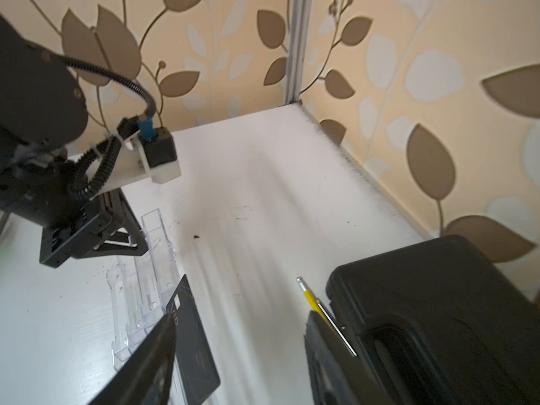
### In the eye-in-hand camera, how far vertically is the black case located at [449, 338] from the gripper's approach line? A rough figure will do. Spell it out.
Thirteen centimetres down.

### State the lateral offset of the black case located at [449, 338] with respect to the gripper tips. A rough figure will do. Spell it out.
Twenty-one centimetres right.

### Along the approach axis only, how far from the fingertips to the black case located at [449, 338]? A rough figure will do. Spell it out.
Eight centimetres.

